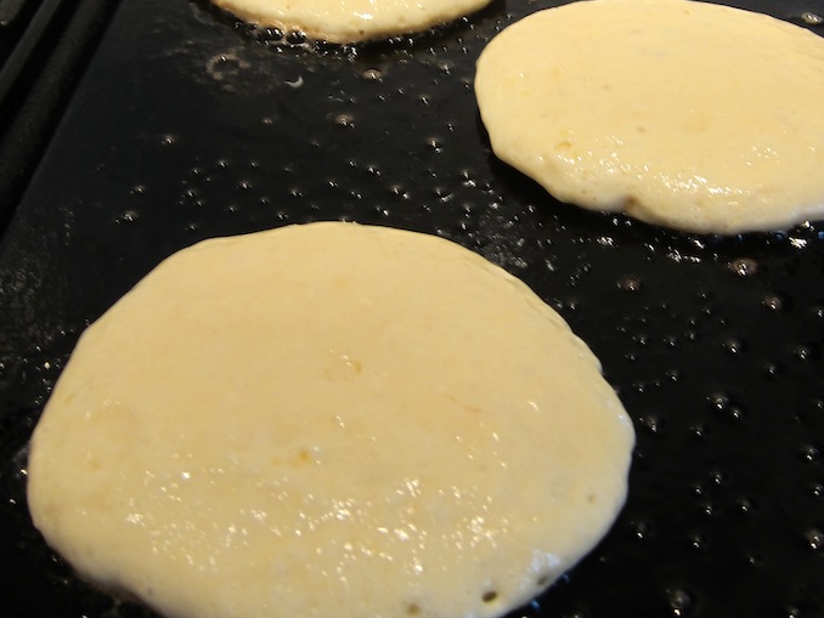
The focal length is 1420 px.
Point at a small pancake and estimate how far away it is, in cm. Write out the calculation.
Location: (329, 443)
Opposite edges: (32, 447), (630, 435)
Size in the image = √((630 - 32)² + (447 - 435)²) = 598 px
True size ≈ 12.3 cm
Distance from the camera = focal length × true size / size in the image = 1420 × 12.3 / 598 = 29.2 cm
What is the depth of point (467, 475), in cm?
28.7
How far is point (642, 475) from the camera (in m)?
0.296
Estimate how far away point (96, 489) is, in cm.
28.2
